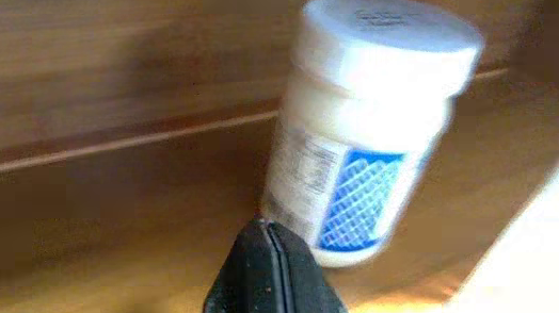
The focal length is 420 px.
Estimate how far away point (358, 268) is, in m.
0.175
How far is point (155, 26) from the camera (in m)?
0.206
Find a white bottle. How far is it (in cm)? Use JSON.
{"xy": [382, 62], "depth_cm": 12.0}
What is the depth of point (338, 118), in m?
0.135
